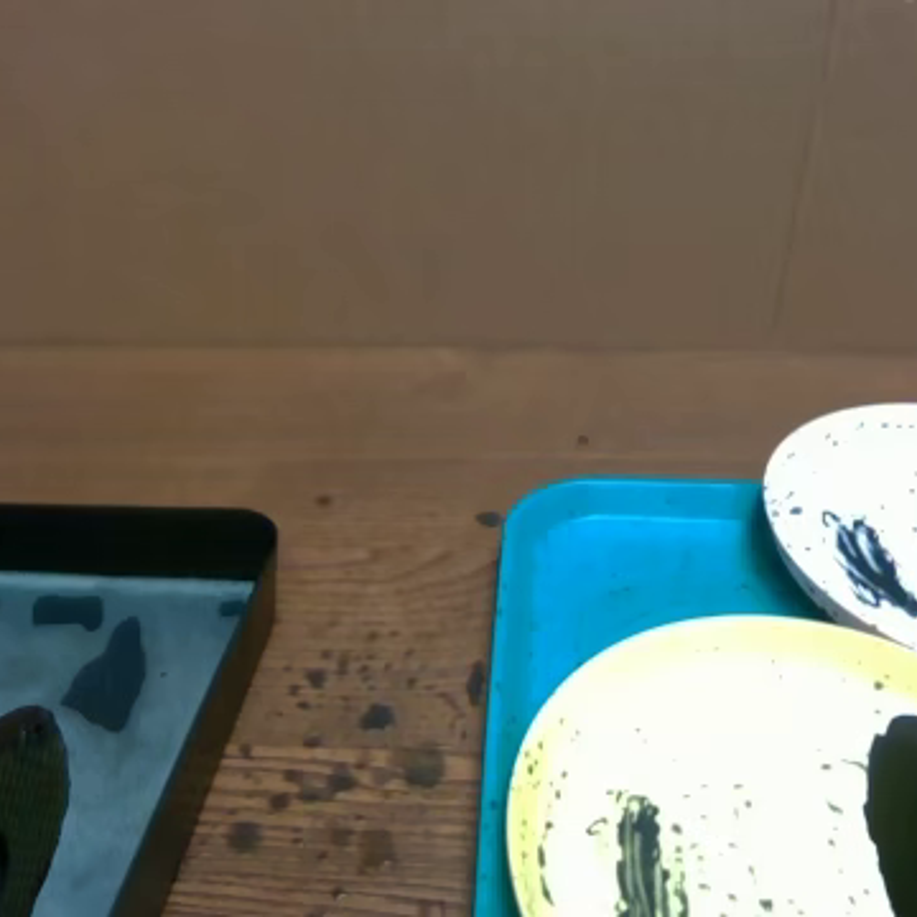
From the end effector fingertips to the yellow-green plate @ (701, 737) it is 0.222 m.
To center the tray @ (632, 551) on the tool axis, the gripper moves 0.077 m to the right and 0.137 m down.
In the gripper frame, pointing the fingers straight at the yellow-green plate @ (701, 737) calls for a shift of 0.083 m to the right and 0.143 m down.
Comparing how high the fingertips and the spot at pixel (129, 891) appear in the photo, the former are higher.
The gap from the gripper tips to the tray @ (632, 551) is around 0.304 m.
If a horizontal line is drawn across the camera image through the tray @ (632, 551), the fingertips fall below it.
